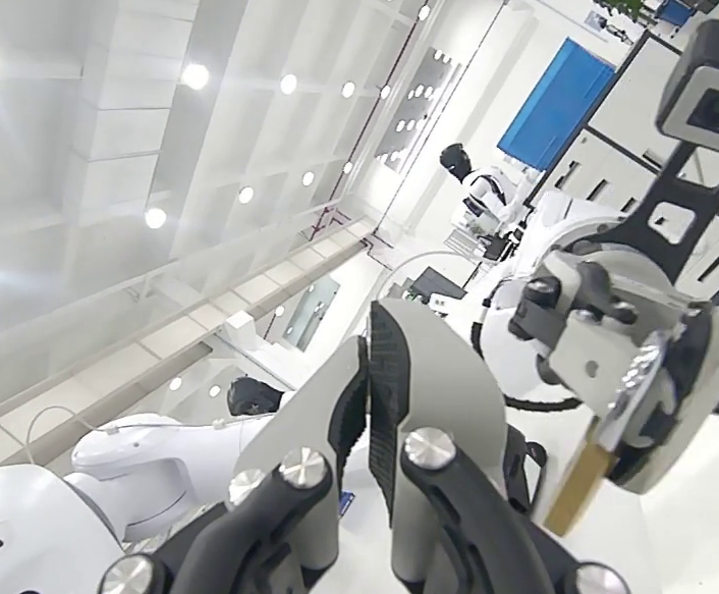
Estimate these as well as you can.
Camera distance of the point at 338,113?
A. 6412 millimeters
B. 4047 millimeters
A
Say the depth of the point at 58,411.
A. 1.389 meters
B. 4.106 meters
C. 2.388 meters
B
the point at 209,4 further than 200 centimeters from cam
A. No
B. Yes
B
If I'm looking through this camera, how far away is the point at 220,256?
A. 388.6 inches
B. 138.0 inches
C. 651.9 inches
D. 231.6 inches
D
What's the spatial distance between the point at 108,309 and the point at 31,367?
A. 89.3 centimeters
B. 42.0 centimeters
A
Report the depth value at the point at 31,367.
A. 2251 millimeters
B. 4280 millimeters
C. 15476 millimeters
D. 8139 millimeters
B
